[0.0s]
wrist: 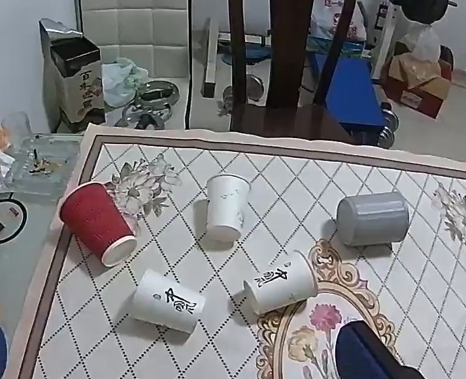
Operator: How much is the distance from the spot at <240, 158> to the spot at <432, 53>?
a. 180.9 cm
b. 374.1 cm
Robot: a. 180.9 cm
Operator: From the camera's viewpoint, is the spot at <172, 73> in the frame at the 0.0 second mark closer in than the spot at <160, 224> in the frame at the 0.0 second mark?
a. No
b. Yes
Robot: a. No
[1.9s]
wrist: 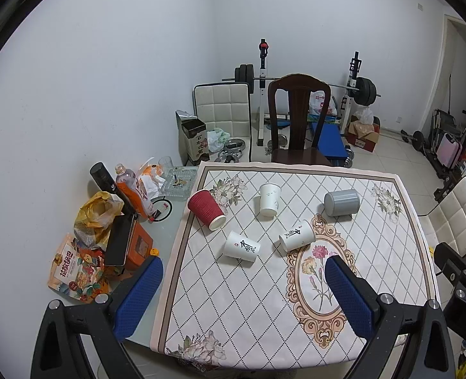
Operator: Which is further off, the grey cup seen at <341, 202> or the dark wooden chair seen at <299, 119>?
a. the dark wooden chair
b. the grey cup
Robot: a. the dark wooden chair
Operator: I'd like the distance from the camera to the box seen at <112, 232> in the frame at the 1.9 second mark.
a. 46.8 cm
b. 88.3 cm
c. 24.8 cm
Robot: a. 46.8 cm
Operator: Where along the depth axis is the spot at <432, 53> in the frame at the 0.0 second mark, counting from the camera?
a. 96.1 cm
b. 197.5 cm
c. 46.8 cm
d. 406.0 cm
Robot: b. 197.5 cm
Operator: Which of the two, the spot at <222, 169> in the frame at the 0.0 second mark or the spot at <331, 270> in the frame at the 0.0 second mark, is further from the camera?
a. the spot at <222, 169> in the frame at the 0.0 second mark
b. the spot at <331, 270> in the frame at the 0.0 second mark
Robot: a. the spot at <222, 169> in the frame at the 0.0 second mark
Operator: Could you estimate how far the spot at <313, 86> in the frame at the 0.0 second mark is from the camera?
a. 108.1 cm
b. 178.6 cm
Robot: b. 178.6 cm
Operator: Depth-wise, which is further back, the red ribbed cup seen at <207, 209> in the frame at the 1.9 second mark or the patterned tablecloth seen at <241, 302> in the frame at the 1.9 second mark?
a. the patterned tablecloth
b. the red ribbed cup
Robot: b. the red ribbed cup
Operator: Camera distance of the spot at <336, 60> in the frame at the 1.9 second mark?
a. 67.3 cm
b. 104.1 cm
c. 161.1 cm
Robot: c. 161.1 cm
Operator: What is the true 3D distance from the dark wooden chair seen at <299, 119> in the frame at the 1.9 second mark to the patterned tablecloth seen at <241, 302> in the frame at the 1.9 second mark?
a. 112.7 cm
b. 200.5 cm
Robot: a. 112.7 cm
